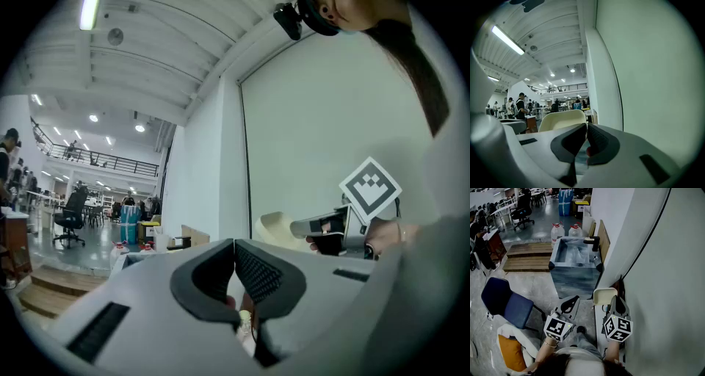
In this picture, how far from the camera is the soap dish at pixel x=277, y=226?
The camera is 226 mm from the soap dish at pixel x=277, y=226.
Depth of the point at x=281, y=88 from the viewer?
The point at x=281, y=88 sits about 677 mm away.
Seen from the camera, which is farther off, the point at x=243, y=88 or the point at x=141, y=169?
The point at x=141, y=169 is deeper.
Please tell me the depth of the point at x=150, y=203 as seen from the camera.
4188 mm, roughly.
